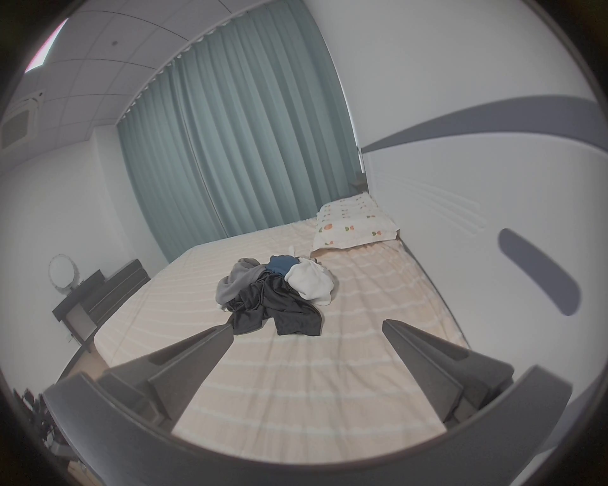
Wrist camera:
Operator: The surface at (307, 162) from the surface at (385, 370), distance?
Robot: Roughly 1.63 meters.
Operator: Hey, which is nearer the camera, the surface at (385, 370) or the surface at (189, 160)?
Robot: The surface at (385, 370) is nearer the lens.
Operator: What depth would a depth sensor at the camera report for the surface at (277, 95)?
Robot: 1.22 meters, roughly.
